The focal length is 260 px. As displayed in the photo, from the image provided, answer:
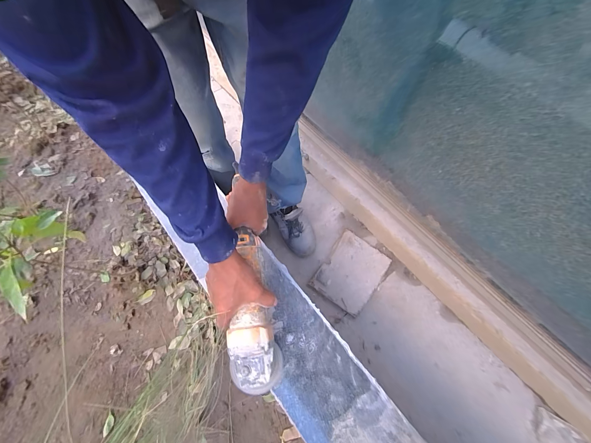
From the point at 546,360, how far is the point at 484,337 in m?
0.14

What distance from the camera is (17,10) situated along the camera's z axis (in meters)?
0.17

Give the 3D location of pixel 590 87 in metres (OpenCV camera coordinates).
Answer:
(0.407, -0.185, 0.359)

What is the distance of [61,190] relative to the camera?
72.6 centimetres

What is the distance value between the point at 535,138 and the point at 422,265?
492 mm

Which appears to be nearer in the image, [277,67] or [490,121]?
[277,67]

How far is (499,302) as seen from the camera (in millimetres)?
724

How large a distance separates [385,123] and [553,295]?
0.56 metres

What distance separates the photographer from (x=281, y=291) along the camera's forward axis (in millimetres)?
525

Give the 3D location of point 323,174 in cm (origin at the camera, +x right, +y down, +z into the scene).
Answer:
(10.9, -18.6, 103.5)

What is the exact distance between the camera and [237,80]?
51.3 cm

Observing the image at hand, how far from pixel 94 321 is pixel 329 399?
547 mm

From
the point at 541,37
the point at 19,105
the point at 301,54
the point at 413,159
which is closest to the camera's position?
the point at 301,54

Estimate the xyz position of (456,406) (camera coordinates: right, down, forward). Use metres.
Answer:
(0.454, 0.524, 0.737)

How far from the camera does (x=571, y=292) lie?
54.8 cm

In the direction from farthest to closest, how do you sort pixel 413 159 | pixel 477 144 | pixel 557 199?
1. pixel 413 159
2. pixel 477 144
3. pixel 557 199

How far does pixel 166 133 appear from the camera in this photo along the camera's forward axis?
0.28 meters

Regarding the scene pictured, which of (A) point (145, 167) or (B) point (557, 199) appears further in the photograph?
(B) point (557, 199)

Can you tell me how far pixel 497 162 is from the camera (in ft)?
1.69

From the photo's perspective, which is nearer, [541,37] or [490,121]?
[541,37]

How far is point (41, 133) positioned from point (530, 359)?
1.55m

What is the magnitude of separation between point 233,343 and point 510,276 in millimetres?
687

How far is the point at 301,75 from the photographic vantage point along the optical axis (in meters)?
0.30
